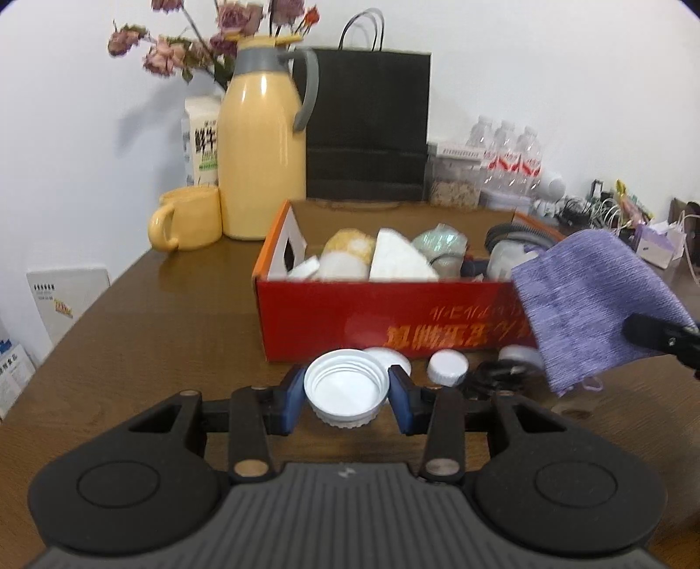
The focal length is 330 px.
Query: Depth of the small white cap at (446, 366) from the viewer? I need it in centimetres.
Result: I'd estimate 22.5 centimetres.
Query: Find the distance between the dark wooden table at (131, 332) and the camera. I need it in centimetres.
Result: Around 25.9 centimetres.
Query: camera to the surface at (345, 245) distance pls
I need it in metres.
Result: The depth is 0.301 metres.
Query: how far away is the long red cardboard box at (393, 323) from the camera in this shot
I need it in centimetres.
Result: Depth: 22.2 centimetres.
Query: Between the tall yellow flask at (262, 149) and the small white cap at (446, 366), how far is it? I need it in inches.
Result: Somewhere around 14.4 inches.
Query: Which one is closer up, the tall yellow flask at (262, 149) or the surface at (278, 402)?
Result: The surface at (278, 402) is in front.
